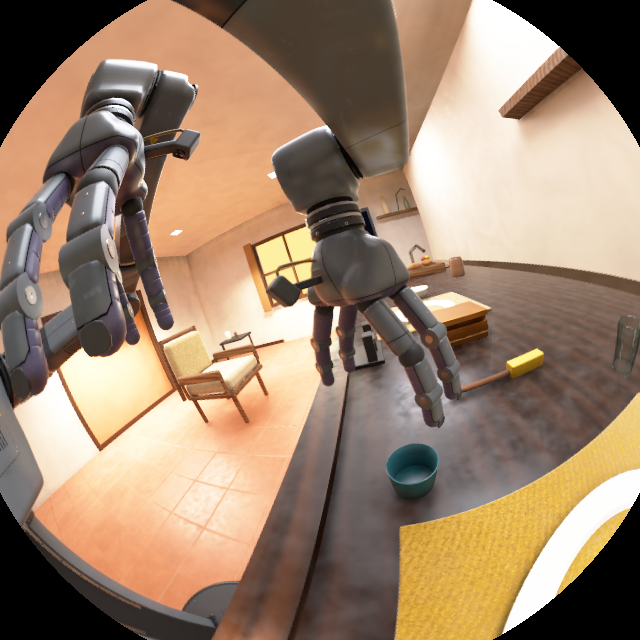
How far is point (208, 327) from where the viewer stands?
5.356m

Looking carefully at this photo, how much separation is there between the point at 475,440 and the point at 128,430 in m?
4.381

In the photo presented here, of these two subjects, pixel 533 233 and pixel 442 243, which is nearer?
pixel 533 233

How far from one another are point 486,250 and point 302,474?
2.212m

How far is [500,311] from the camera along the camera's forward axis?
637mm

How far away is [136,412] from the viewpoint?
2810mm

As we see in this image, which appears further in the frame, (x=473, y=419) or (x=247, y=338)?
(x=247, y=338)

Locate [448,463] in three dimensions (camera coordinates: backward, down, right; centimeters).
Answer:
(-23.7, 21.3, 19.1)

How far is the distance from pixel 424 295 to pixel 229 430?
7.395 feet

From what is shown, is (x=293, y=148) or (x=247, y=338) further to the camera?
(x=247, y=338)

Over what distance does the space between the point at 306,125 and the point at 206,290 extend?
4548 millimetres

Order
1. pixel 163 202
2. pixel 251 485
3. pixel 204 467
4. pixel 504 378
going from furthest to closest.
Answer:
pixel 163 202 → pixel 204 467 → pixel 251 485 → pixel 504 378

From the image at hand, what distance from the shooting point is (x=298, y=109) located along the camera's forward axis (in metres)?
1.455

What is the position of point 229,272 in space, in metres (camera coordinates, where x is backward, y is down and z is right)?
(-4.841, -1.132, -2.157)

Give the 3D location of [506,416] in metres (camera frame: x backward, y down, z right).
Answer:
(-0.255, 0.167, 0.322)

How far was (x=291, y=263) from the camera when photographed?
19.2cm

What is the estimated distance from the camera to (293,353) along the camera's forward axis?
4.016 meters

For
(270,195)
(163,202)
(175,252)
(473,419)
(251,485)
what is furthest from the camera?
(175,252)

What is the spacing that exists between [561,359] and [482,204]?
173.9 cm

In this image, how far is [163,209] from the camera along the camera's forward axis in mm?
2334

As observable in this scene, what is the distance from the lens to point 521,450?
18.1 centimetres

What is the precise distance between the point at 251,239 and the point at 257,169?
2.197 meters

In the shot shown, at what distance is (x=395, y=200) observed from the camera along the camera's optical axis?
3.786 metres
